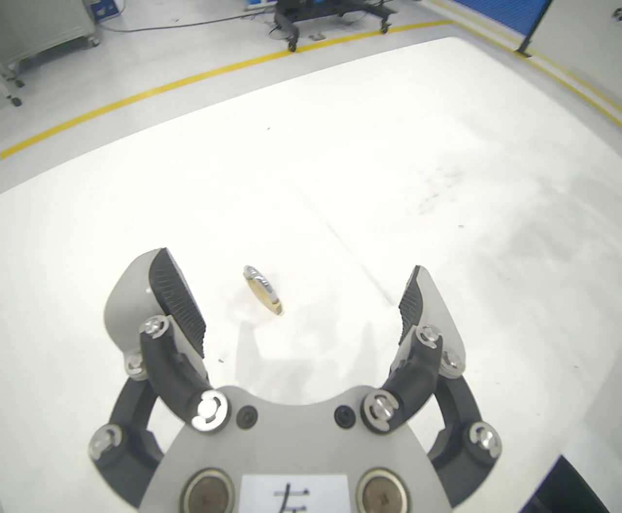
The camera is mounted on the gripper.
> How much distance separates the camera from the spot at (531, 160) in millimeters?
342 mm
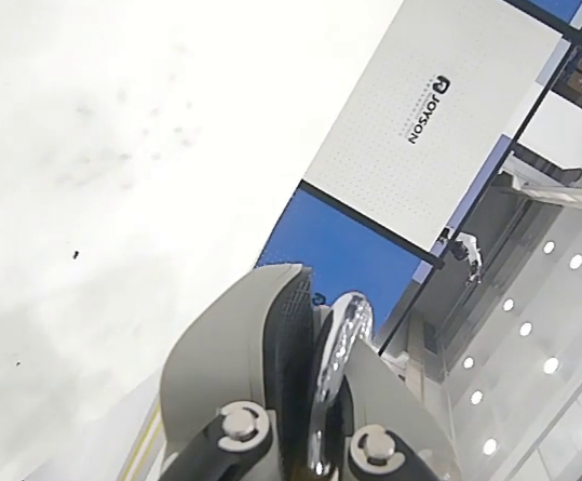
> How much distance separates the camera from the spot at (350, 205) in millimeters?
3517 mm
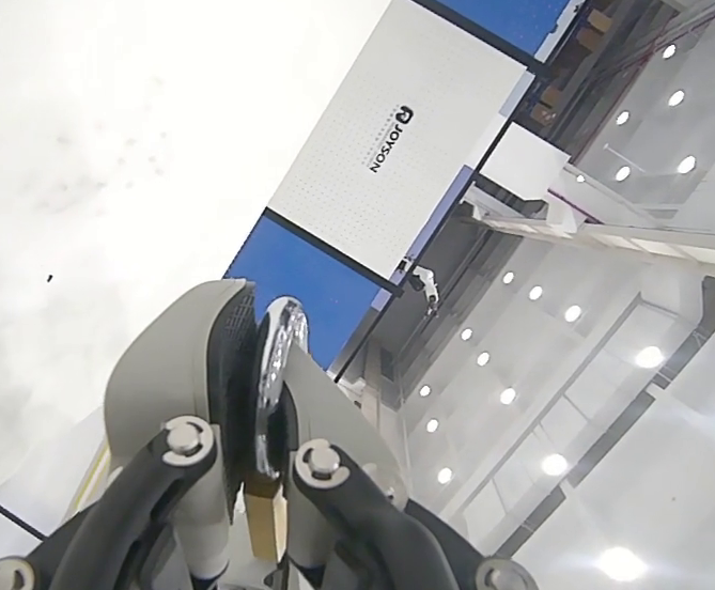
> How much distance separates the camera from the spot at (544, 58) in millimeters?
3199 mm
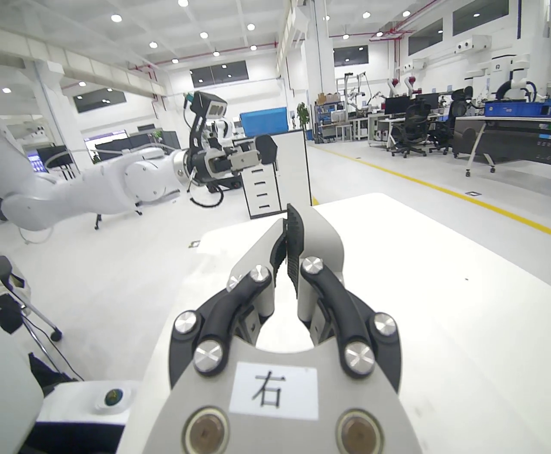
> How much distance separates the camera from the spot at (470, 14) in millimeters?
4145 mm
